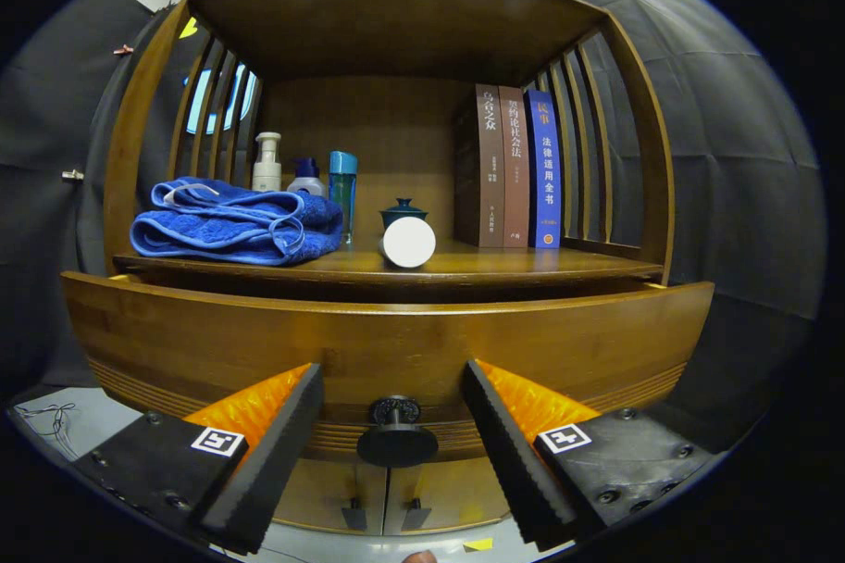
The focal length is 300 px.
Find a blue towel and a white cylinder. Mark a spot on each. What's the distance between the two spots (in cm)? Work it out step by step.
Blue towel: at (222, 223), depth ≈ 20.9 cm
White cylinder: at (407, 242), depth ≈ 20.9 cm
Gap across the image ≈ 14.4 cm
Depth gap = 20.9 - 20.9 = 0.0 cm
Total distance = sqrt(gap across the image^2 + depth gap^2) = sqrt(14.4^2 + 0.0^2) = 14.4 cm
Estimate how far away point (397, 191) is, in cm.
53.4
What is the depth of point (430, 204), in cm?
53.9
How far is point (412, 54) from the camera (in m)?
0.414
